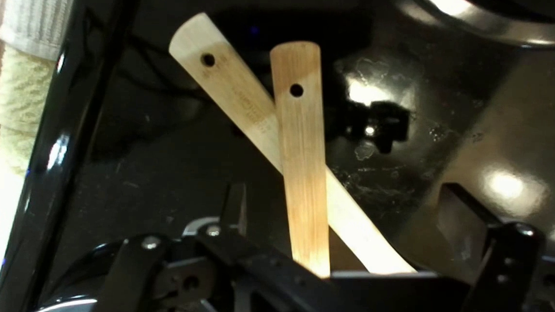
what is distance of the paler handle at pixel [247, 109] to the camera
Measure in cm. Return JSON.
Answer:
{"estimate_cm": 19.2}
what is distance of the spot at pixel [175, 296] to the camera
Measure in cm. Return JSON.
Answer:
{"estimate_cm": 11.2}
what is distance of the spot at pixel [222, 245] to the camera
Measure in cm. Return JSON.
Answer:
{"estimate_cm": 10.7}
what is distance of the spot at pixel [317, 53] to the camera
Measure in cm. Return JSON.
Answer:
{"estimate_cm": 17.7}
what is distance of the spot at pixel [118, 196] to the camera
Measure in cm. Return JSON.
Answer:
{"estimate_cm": 22.2}
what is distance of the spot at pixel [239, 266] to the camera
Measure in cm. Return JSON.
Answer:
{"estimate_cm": 9.2}
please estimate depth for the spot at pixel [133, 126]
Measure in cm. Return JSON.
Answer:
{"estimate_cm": 20.8}
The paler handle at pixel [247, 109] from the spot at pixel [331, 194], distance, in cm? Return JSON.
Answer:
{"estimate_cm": 7.1}
